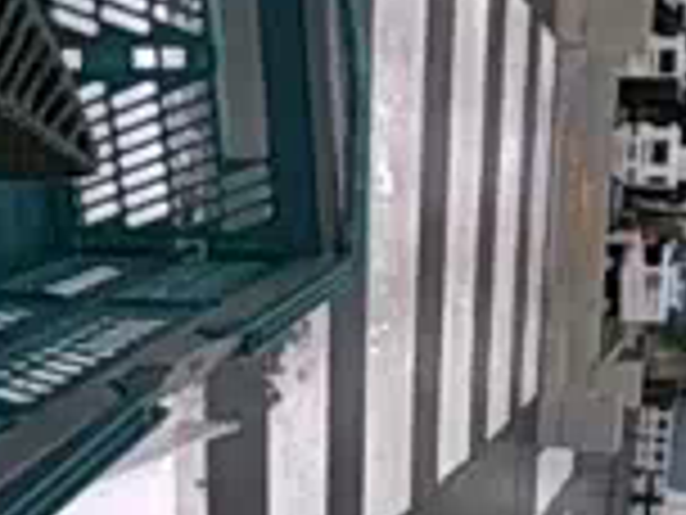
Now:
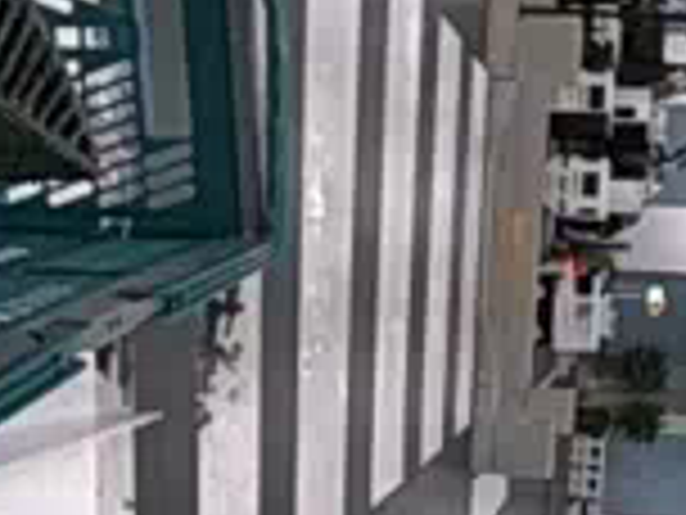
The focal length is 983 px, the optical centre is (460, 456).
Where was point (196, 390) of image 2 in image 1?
[266, 370]
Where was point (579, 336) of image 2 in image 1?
[648, 307]
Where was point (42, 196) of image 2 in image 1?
[120, 217]
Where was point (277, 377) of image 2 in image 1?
[345, 356]
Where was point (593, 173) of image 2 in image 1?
[663, 141]
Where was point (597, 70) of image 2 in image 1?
[669, 33]
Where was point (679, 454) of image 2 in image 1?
out of view
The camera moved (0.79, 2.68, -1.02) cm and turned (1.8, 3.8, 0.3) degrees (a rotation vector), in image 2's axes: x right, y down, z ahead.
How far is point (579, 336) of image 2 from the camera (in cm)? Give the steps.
Match in image 1: (648, 307)
Lens distortion: small
With the camera's turn undone = (648, 307) rotated by (-1.8, -3.8, -0.3) degrees = (580, 339)
Parallax in y = 339 - 336 = 3 px, too small to triangulate
Depth ~ 926.6 cm
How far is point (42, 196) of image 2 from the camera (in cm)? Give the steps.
Match in image 1: (120, 217)
Lens distortion: small
With the camera's turn undone = (120, 217) rotated by (-1.8, -3.8, -0.3) degrees = (47, 246)
Parallax in y = 246 - 196 = 50 px
Pixels from centre = 246 - 456 = -210 px
Depth = (focal length * move down - pixels from centre * move ahead) / parallax = (983 * 2.68 - (-210) * (-1.02)) / 50 = (2634.44 - 214.2) / 50 = 2420.24 / 50 = 48.4 cm
